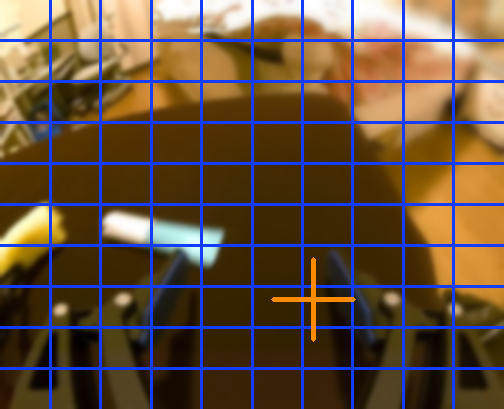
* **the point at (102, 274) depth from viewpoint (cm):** 14.1
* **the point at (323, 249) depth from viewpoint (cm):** 14.0
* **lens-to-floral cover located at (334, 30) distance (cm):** 28.1
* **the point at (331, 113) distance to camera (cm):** 22.4
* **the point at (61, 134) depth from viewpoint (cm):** 28.0
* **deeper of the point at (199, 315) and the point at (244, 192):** point at (244, 192)
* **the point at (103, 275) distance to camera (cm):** 14.0
